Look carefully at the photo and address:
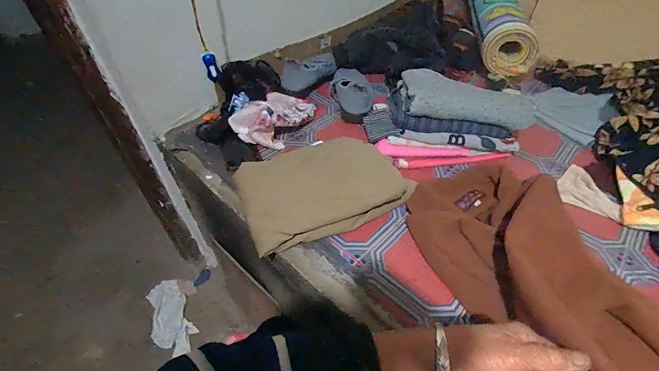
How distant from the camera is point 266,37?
104.1cm

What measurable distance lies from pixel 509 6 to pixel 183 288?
1386 mm

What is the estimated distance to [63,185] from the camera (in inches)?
33.20

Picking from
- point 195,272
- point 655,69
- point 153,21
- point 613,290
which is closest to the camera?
point 613,290

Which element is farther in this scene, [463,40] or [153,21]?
[463,40]

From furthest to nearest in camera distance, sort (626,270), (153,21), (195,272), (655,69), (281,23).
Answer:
1. (195,272)
2. (281,23)
3. (655,69)
4. (153,21)
5. (626,270)

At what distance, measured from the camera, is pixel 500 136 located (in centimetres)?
73.2

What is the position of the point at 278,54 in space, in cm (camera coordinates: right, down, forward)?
(-14.4, -37.1, 91.6)

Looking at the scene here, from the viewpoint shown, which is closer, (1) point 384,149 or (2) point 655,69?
(1) point 384,149

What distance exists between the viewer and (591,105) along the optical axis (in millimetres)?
878

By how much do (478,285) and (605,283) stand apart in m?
0.161

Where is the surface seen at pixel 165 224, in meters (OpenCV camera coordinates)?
(-0.535, 0.125, 1.051)

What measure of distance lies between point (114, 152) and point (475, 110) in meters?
0.859

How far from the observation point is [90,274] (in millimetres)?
1072

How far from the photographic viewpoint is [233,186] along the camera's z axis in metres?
0.647

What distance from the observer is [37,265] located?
974 mm

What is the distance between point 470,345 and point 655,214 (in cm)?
55.8

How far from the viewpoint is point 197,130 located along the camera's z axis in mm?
788

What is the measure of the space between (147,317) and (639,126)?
1.501 m

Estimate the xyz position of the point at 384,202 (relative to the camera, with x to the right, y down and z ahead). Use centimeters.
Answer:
(10.0, 3.1, 58.5)

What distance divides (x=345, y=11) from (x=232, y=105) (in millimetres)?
916

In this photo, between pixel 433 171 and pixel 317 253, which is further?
pixel 433 171

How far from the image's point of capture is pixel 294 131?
30.52 inches
